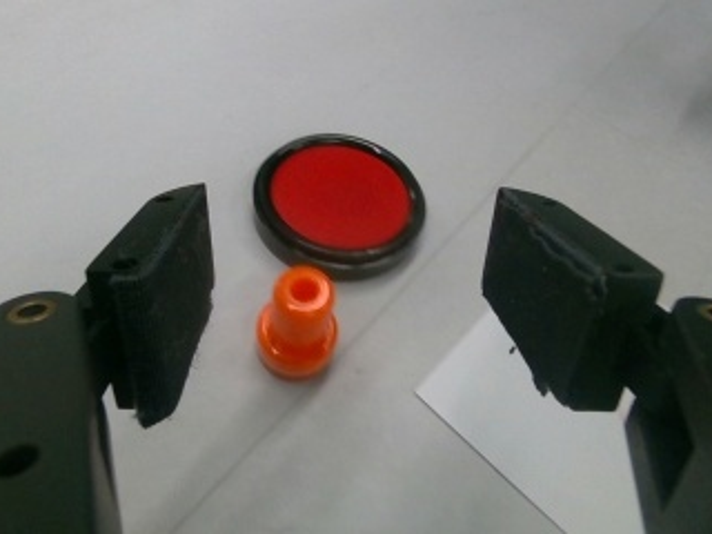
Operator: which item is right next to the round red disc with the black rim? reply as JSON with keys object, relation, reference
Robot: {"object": "small orange piece", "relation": "next to", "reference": "round red disc with black rim"}
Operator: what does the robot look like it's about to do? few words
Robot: pick up the small orange piece
Operator: distance between the spot at pixel (552, 30) and the small orange stamp @ (294, 325)? [cm] Format: JSON
Robot: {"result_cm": 29.6}
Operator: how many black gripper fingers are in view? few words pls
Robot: two fingers
